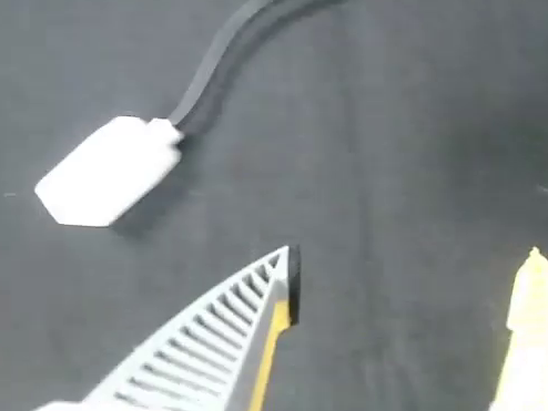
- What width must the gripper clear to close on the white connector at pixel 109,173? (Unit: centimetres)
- Looks like 3.6 cm.
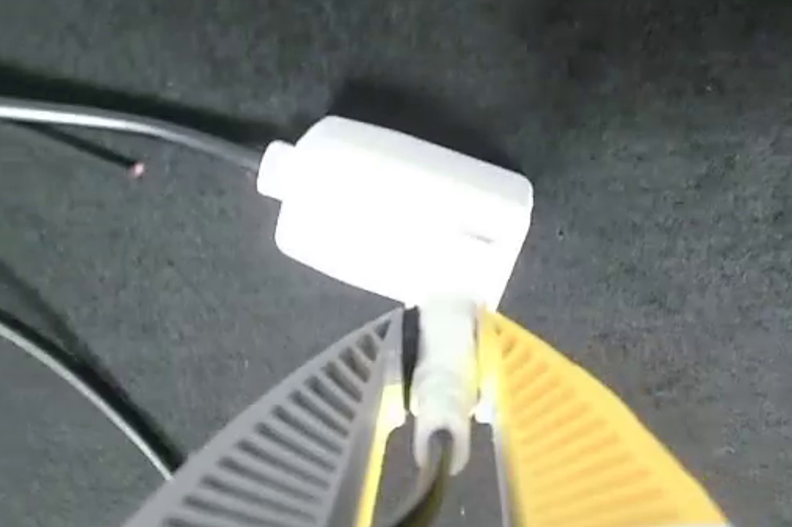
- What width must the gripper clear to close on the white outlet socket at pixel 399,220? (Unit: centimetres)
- Looks like 3.5 cm.
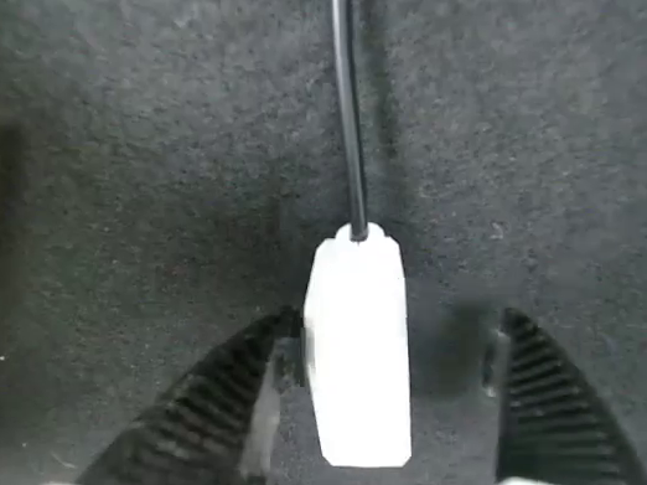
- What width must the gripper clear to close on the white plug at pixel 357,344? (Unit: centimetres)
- Looks like 2.3 cm.
